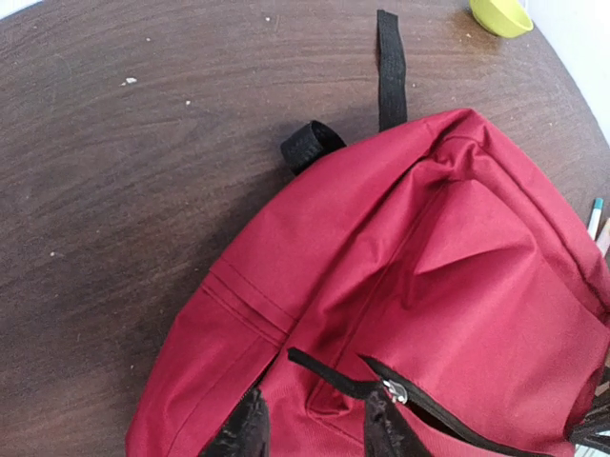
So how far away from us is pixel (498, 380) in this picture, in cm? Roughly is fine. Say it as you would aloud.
Seventeen centimetres.

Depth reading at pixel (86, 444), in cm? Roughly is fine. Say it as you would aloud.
Fourteen centimetres.

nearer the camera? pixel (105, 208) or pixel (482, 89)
Pixel (105, 208).

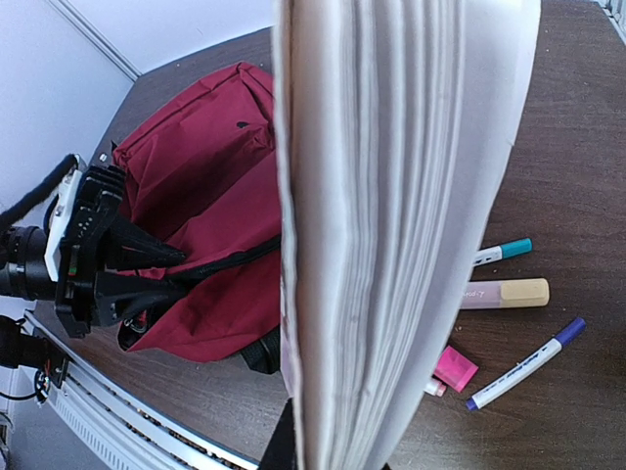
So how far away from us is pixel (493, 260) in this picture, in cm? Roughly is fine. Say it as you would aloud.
Twenty-seven centimetres.

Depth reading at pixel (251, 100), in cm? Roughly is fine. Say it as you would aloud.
Forty-four centimetres.

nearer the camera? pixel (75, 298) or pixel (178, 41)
Pixel (75, 298).

